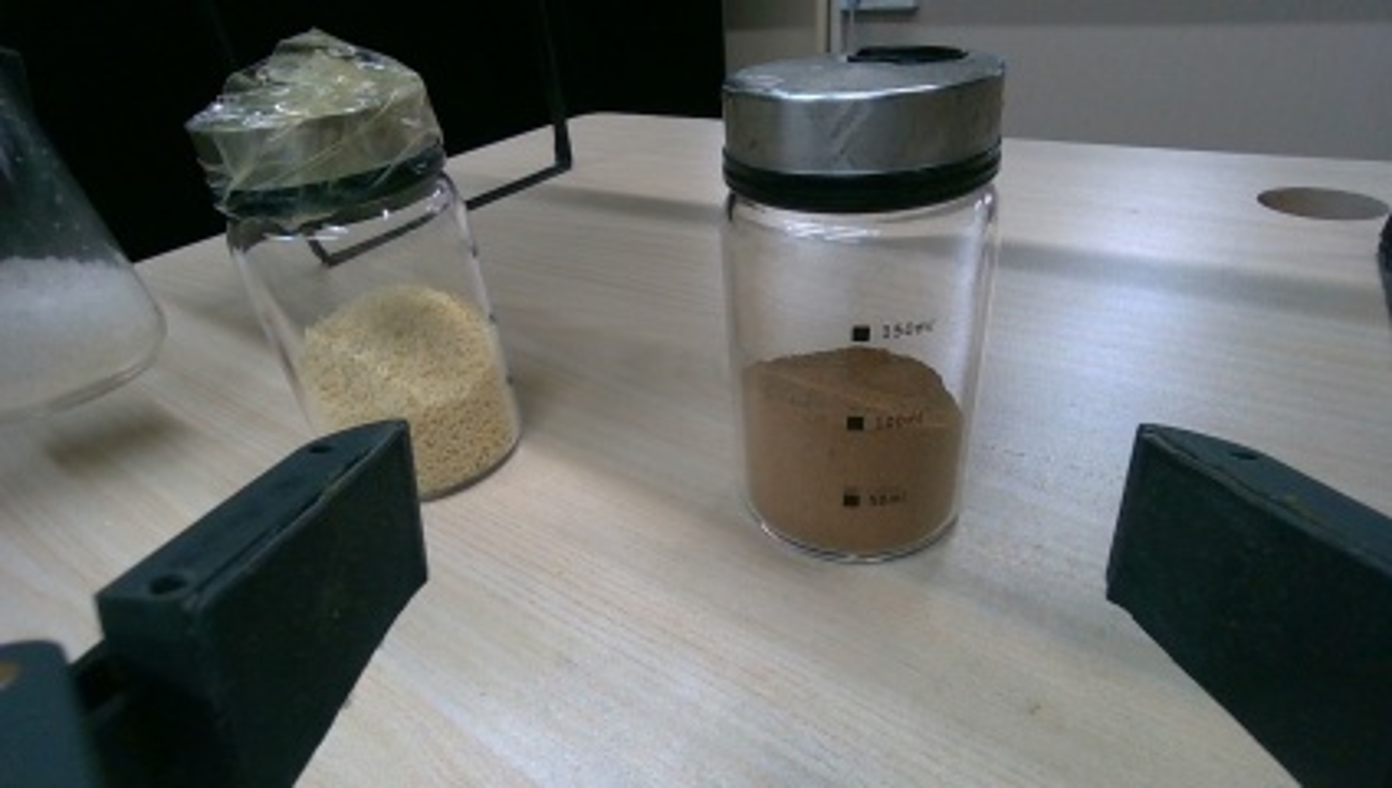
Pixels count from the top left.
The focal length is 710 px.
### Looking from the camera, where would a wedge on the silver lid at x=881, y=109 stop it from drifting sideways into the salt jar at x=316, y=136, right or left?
left

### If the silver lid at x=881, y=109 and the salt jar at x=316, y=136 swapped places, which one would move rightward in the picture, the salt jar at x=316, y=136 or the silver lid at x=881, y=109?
the salt jar

